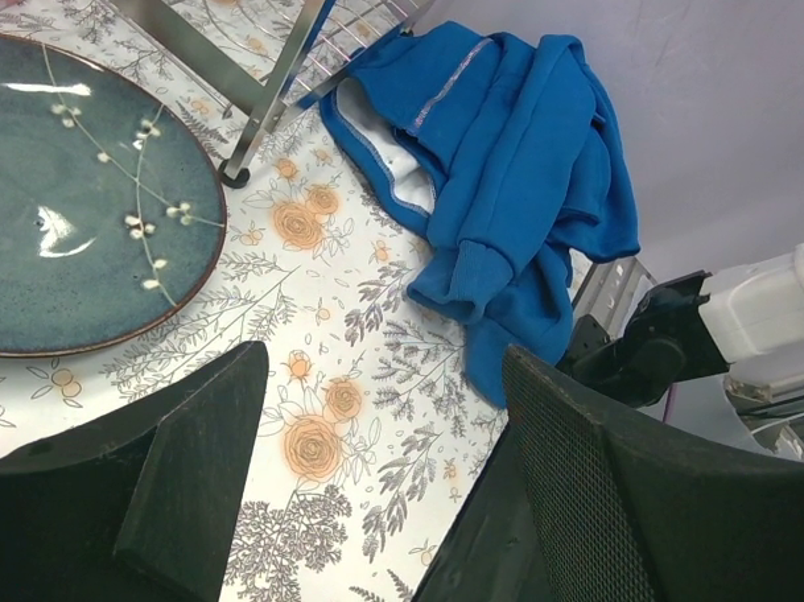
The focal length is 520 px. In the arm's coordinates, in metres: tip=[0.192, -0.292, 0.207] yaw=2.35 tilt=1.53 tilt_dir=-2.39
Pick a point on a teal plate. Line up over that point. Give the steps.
Teal plate: pixel (100, 207)
Going straight down, the gripper lands at: (190, 500)
Gap right in the image ~ -0.096 m
Gap up in the image ~ 0.153 m
Image right, in the arm's axes = (cos(yaw), sin(yaw)) = (cos(2.35), sin(2.35)) = (-0.703, 0.711)
Image up, in the arm's axes = (-sin(yaw), cos(yaw)) = (-0.711, -0.703)
Move = gap right * image right + gap up * image up = -0.096 * (-0.703, 0.711) + 0.153 * (-0.711, -0.703) = (-0.041, -0.176) m
New position = tip + move = (0.192, -0.292) + (-0.041, -0.176) = (0.151, -0.468) m
Distance to move = sqrt((-0.041)**2 + (-0.176)**2) = 0.181 m
Lined up before moving (within 0.02 m)? 0.181 >= 0.02, so no
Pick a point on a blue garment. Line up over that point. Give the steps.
Blue garment: pixel (508, 122)
Going straight down, the gripper lands at: (190, 500)
Gap right in the image ~ 0.194 m
Gap up in the image ~ 0.363 m
Image right, in the arm's axes = (cos(yaw), sin(yaw)) = (cos(2.35), sin(2.35)) = (-0.703, 0.711)
Image up, in the arm's axes = (-sin(yaw), cos(yaw)) = (-0.711, -0.703)
Move = gap right * image right + gap up * image up = 0.194 * (-0.703, 0.711) + 0.363 * (-0.711, -0.703) = (-0.394, -0.117) m
New position = tip + move = (0.192, -0.292) + (-0.394, -0.117) = (-0.202, -0.409) m
Distance to move = sqrt((-0.394)**2 + (-0.117)**2) = 0.411 m
Lined up before moving (within 0.02 m)? 0.411 >= 0.02, so no
